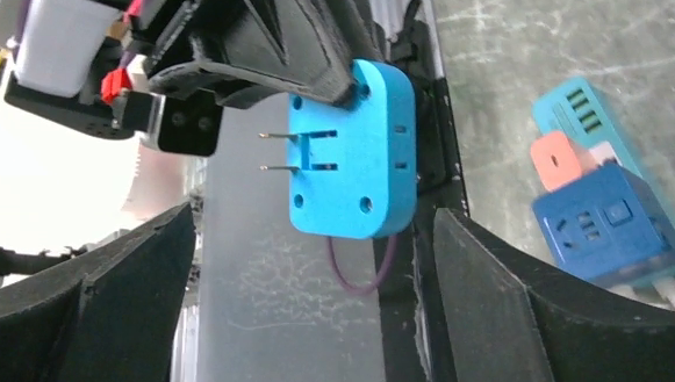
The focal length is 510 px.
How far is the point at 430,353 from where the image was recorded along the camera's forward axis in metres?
0.475

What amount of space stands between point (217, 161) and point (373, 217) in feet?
2.385

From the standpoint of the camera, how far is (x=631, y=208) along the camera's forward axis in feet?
0.951

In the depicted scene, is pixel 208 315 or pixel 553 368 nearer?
pixel 553 368

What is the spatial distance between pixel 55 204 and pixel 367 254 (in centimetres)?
124.5

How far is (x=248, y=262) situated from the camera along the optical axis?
28.70 inches

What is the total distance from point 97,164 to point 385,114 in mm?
1324

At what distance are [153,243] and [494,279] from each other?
0.075 metres

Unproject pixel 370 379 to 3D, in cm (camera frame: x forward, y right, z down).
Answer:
(51.9, 3.2, 18.8)

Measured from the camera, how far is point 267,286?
2.238 ft

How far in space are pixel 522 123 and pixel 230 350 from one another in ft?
1.638

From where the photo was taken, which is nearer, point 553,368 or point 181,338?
point 553,368

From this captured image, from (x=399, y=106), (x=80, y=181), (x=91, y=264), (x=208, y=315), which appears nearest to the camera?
(x=91, y=264)

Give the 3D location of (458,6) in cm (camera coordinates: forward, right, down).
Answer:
(53.6, 13.2, -20.1)

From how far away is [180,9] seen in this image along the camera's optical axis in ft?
0.740

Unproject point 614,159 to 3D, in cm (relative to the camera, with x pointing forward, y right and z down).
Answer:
(35.9, 19.8, -2.3)

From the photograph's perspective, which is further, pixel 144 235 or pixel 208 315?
pixel 208 315

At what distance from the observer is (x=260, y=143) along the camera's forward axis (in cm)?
77.3

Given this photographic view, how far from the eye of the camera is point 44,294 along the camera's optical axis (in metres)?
0.082

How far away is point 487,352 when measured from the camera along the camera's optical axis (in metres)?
0.099

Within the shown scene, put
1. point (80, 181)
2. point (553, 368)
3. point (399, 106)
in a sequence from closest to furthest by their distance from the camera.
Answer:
point (553, 368), point (399, 106), point (80, 181)

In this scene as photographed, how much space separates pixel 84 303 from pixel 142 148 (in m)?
1.163

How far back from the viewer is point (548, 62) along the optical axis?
0.445m
